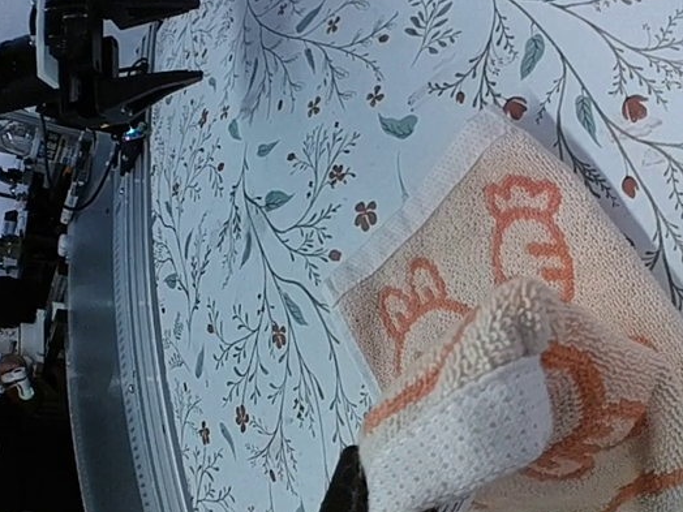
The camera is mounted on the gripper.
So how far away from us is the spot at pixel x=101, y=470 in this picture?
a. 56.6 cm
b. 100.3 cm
a
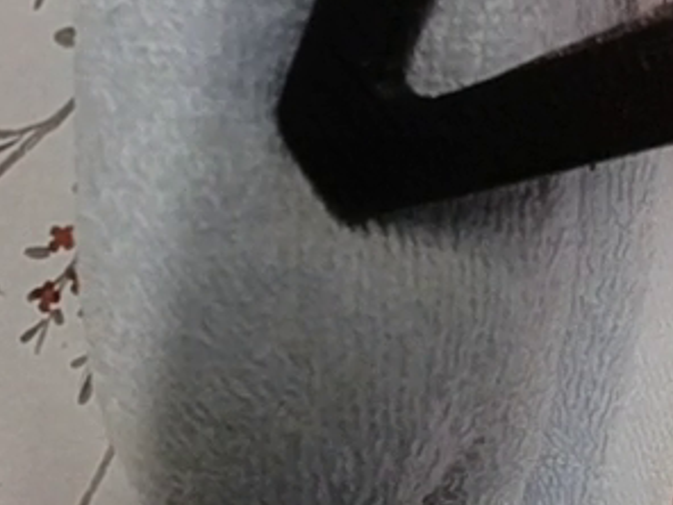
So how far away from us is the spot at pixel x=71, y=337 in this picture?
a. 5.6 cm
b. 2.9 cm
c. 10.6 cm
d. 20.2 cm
c
